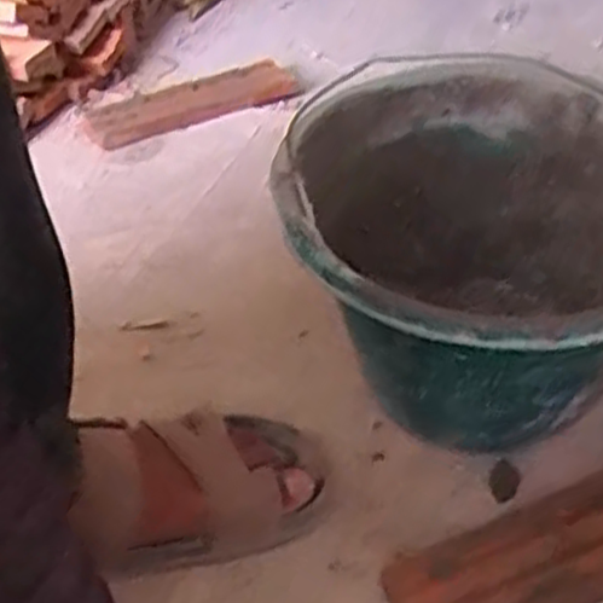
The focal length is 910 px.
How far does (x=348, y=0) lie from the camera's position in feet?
3.901

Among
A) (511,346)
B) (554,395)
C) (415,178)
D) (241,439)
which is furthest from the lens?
(415,178)

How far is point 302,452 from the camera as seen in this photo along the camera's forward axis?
23.72 inches

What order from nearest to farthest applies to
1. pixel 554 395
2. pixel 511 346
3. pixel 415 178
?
pixel 511 346
pixel 554 395
pixel 415 178

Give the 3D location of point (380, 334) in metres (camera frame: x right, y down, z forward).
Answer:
(0.046, 0.019, 0.526)

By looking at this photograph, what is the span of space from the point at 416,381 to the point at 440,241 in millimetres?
154

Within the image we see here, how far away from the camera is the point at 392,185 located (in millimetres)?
652

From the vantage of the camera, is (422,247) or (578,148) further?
(422,247)

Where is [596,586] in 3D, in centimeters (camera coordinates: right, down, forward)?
(16.8, 16.3, 51.3)

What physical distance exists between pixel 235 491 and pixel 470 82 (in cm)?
32.6

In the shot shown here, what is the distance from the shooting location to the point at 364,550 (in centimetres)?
54.9

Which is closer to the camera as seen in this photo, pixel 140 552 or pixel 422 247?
pixel 140 552

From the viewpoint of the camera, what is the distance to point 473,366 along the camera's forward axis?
0.490 meters

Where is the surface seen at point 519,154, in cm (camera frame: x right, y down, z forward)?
(15.5, -10.5, 64.2)

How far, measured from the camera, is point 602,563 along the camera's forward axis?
1.698 ft

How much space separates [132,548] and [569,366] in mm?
278

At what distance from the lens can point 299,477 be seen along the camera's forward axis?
56.6 cm

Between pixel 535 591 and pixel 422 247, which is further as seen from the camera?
pixel 422 247

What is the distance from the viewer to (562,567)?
1.700ft

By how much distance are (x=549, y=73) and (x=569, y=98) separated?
0.073ft

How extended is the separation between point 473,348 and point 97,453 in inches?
9.53

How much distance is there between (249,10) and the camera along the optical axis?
4.009 feet
